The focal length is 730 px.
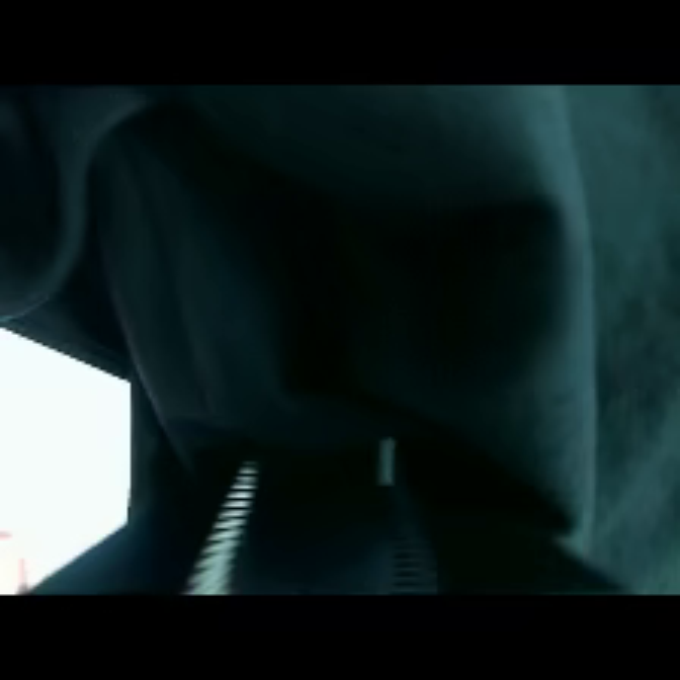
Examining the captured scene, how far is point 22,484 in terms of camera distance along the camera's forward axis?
0.216m

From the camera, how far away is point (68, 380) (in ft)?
0.711

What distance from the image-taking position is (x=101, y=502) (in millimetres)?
228

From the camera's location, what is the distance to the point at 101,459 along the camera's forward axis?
22.6 centimetres

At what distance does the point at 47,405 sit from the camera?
0.215 m

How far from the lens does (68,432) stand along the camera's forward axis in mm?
220

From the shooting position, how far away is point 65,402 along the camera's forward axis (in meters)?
0.218
